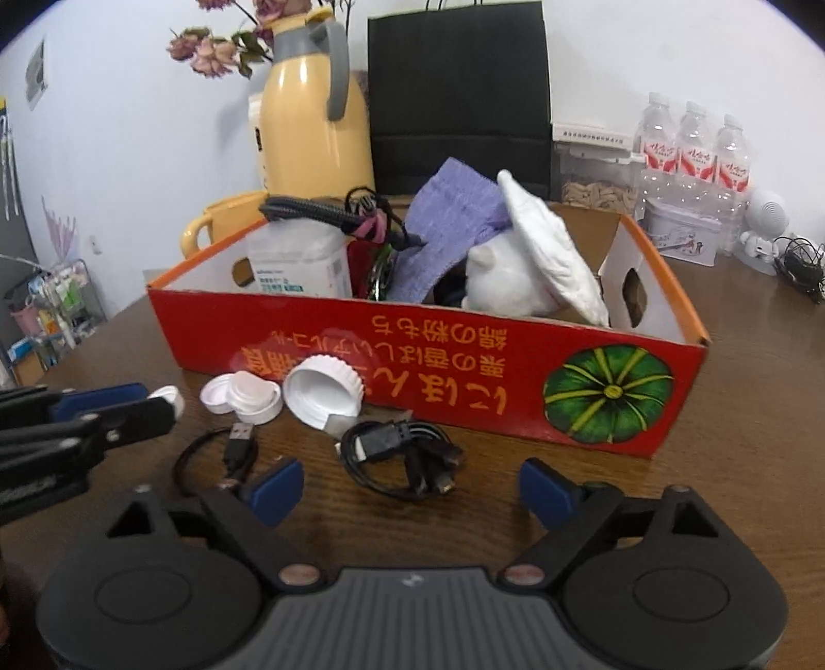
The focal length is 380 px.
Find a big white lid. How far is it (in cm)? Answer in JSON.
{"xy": [325, 388], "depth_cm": 19.1}
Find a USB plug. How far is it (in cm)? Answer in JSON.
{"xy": [240, 438], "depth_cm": 19.0}
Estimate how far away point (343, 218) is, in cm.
21.6
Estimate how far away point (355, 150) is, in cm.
40.1
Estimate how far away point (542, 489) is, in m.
0.114
